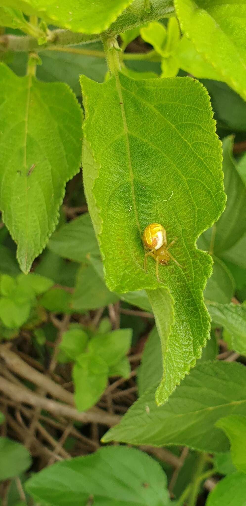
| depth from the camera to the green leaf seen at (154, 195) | 11.1 cm. |
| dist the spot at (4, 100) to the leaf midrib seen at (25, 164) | 1.4 cm. |
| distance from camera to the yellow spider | 10.3 cm. |
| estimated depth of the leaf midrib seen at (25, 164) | 12.9 cm. |
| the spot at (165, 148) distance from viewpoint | 11.2 cm. |
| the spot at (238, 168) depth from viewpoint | 17.0 cm. |
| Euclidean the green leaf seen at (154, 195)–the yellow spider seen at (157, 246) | 1.1 cm. |
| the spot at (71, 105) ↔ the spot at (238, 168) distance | 5.9 cm. |
